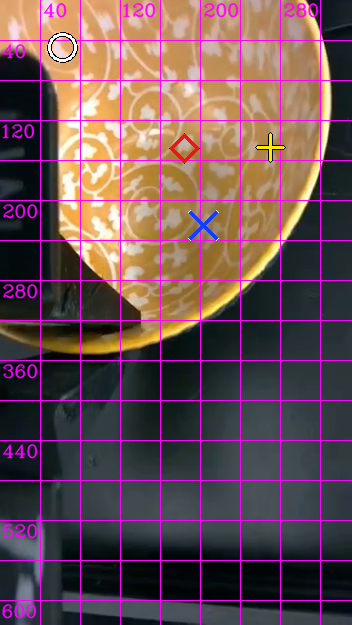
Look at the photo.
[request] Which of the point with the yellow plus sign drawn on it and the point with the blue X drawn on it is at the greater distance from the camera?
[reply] point with the blue X drawn on it
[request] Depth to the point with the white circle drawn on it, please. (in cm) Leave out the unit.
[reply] 11.2
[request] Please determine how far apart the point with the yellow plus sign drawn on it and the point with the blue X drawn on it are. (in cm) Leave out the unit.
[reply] 3.5
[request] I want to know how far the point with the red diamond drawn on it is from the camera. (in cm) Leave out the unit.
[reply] 12.6
